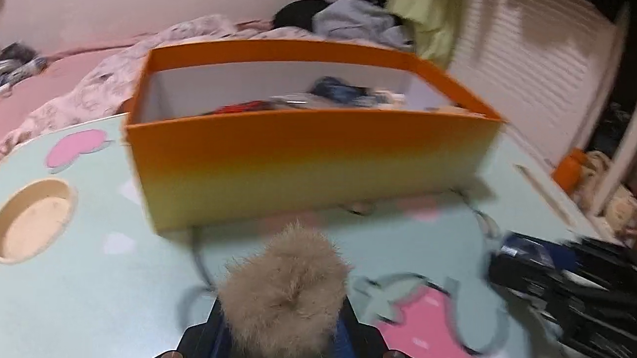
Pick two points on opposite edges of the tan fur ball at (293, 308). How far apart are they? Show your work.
Actual size ≈ 4.4 cm
Endpoints: (258, 255), (322, 351)
Size in pixels = √((322 - 258)² + (351 - 255)²) = 115 px
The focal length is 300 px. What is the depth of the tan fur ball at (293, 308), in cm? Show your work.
Distance = focal length · actual size / size in pixels = 300 · 4.4 / 115 = 11.5 cm
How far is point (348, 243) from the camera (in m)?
0.162
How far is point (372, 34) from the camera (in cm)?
98.0
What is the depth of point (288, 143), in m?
0.133
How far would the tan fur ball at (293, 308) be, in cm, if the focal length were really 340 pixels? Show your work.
Distance = focal length · actual size / size in pixels = 340 · 4.4 / 115 = 13.0 cm
